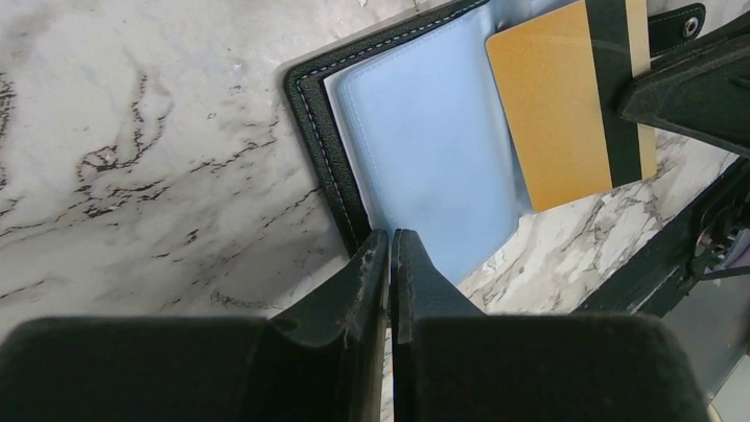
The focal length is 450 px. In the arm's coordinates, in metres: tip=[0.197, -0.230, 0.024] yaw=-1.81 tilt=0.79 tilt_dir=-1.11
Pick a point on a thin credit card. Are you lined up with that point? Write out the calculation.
Thin credit card: pixel (567, 59)
Spot straight below the gripper: (373, 224)
Offset right in the image ~ 0.068 m
Offset up in the image ~ 0.054 m
Image right, in the arm's axes = (cos(yaw), sin(yaw)) = (cos(-1.81), sin(-1.81)) = (-0.237, -0.972)
Image up, in the arm's axes = (-sin(yaw), cos(yaw)) = (0.972, -0.237)
Move = offset right * image right + offset up * image up = 0.068 * (-0.237, -0.972) + 0.054 * (0.972, -0.237) = (0.036, -0.079) m
Goal = tip + move = (0.197, -0.230) + (0.036, -0.079) = (0.233, -0.309) m
Length of the move = sqrt(0.036**2 + (-0.079)**2) = 0.087 m
Lined up (within 0.02 m)? 0.087 >= 0.02, so no
